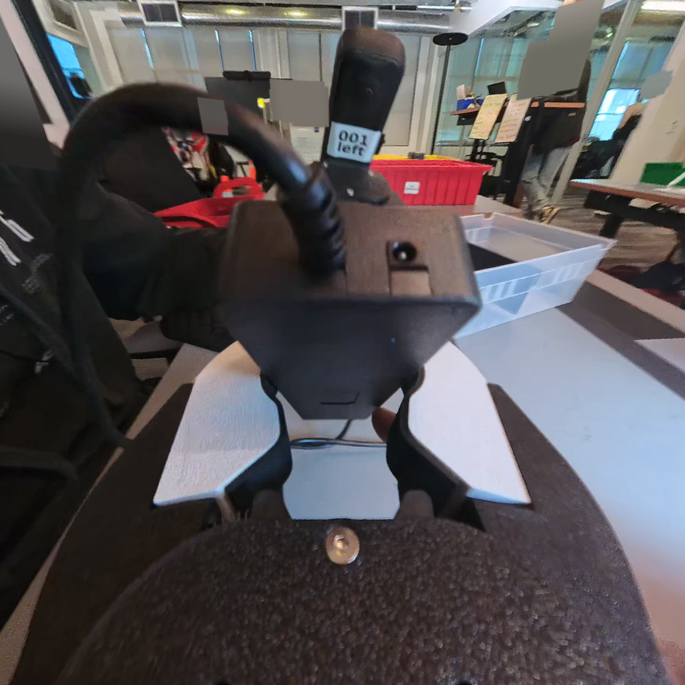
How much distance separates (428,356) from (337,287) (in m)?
0.038

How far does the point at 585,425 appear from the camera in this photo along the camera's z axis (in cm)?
27.4

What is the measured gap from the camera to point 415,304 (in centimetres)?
5.1

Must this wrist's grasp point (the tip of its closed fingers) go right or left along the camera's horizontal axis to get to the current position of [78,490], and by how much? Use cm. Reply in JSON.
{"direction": "left", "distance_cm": 19.8}

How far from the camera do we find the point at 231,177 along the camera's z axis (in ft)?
13.265

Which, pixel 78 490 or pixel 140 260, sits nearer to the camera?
pixel 78 490

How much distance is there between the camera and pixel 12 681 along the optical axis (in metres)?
0.039

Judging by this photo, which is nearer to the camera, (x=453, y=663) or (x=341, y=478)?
(x=453, y=663)

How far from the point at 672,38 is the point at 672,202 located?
495.0cm

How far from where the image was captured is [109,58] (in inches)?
189.27

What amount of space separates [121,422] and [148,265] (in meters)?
0.193

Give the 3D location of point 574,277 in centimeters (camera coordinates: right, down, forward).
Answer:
(34.3, -9.7, 42.5)

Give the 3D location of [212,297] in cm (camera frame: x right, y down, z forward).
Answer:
(-17.7, -6.2, 39.1)

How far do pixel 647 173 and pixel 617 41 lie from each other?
4018mm

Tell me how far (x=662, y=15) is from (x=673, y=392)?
661.9 cm

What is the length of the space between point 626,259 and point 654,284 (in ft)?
5.135

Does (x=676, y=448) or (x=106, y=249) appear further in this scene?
(x=106, y=249)

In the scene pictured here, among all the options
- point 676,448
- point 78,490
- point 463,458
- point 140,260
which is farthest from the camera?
point 140,260

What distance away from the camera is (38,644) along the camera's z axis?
1.66 inches

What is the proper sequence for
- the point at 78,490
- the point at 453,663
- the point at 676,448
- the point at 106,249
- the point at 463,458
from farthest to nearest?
1. the point at 106,249
2. the point at 676,448
3. the point at 78,490
4. the point at 463,458
5. the point at 453,663

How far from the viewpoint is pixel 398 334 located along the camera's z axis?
62 mm

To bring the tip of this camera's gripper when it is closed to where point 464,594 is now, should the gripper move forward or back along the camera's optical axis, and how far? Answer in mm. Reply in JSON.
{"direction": "back", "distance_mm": 100}

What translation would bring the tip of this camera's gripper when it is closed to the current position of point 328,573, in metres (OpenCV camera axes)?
(-0.002, 0.045, -0.098)

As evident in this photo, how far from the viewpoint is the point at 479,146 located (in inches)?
133.41

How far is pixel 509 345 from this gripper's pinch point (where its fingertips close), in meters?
0.322

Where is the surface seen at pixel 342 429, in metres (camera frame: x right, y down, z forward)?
(0.000, 0.081, 0.268)

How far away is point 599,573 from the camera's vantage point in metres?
0.049
